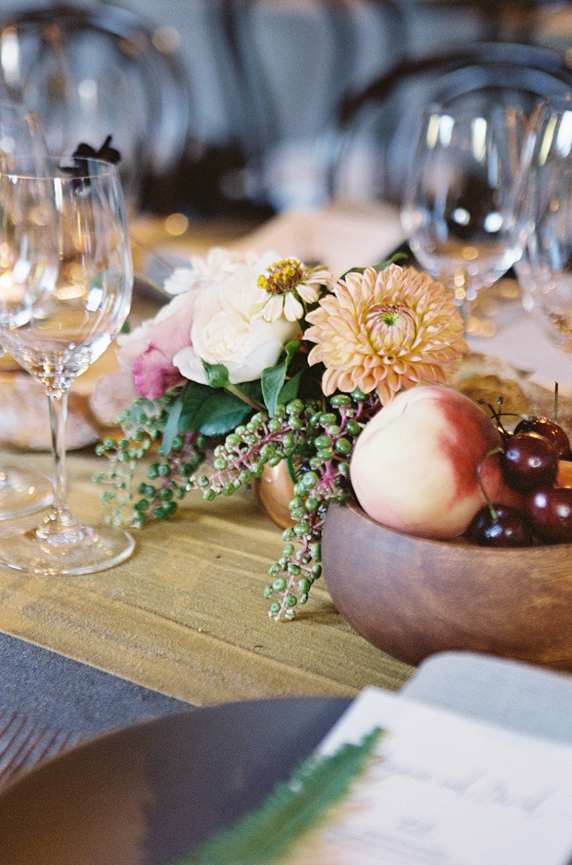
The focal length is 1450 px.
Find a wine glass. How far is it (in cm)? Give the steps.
Location: (465, 196)
Edge pixels: (467, 330), (470, 103)
Size in the image = √((470 − 467)² + (330 − 103)²) = 227 px
True size ≈ 16.9 cm
Distance = focal length × true size ÷ size in the image = 1450 × 16.9 ÷ 227 = 108.0 cm
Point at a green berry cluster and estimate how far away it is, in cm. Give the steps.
Location: (237, 467)
Edge pixels: (97, 451), (346, 480)
Size in the image = √((346 − 97)² + (480 − 451)²) = 251 px
True size ≈ 12.9 cm
Distance = focal length × true size ÷ size in the image = 1450 × 12.9 ÷ 251 = 74.5 cm
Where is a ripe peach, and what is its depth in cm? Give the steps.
Location: (426, 463)
Edge pixels: (374, 518), (479, 407)
Size in the image = √((479 − 374)² + (518 − 407)²) = 153 px
True size ≈ 6.9 cm
Distance = focal length × true size ÷ size in the image = 1450 × 6.9 ÷ 153 = 65.4 cm
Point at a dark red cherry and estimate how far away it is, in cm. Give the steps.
Location: (500, 527)
Edge pixels: (470, 525), (531, 532)
Size in the image = √((531 − 470)² + (532 − 525)²) = 61 px
True size ≈ 2.8 cm
Distance = focal length × true size ÷ size in the image = 1450 × 2.8 ÷ 61 = 66.6 cm
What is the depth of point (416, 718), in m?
0.520
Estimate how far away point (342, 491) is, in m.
0.682
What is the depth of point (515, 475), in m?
0.657
